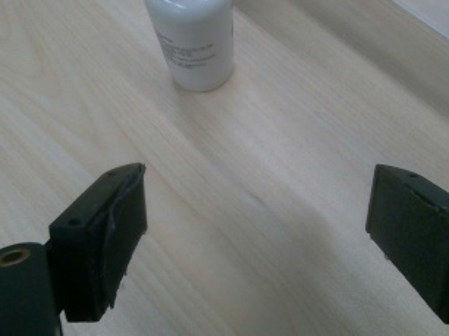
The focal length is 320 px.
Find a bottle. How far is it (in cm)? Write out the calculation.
Position in the image: (191, 34)
Edges: (157, 38), (232, 38)
Apparent size = 232 − 157 = 75 px
True size ≈ 2.8 cm
Depth = focal length × true size / apparent size = 320 × 2.8 / 75 = 11.9 cm
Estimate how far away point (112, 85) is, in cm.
15.0
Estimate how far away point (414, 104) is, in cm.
14.5
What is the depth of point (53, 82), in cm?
15.1
